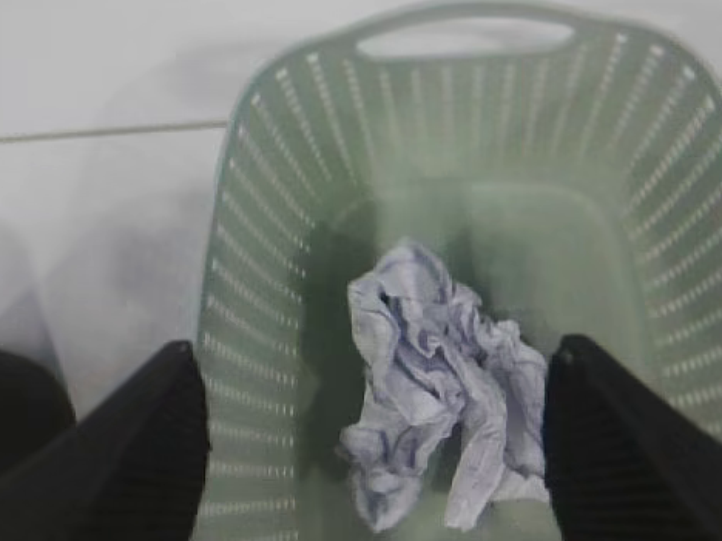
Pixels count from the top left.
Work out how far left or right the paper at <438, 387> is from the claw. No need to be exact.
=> 24 mm to the right
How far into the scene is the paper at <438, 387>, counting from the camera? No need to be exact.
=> About 247 mm
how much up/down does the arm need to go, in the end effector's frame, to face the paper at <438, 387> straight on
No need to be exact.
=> 84 mm down
